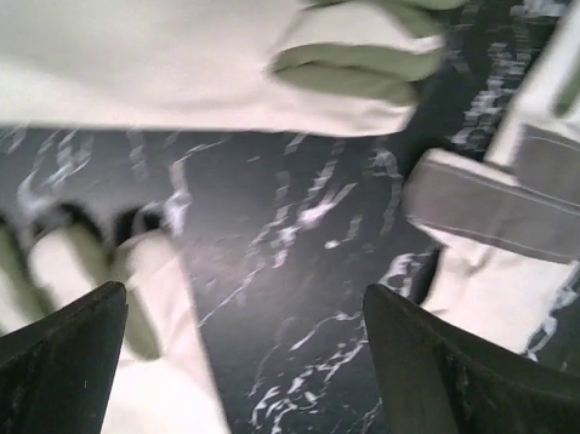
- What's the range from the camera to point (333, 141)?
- 26.0cm
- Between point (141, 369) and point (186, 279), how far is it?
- 6.0cm
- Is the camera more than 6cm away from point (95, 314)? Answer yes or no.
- yes
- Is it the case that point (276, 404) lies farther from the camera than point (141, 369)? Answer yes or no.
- yes
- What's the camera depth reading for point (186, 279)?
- 25.7cm
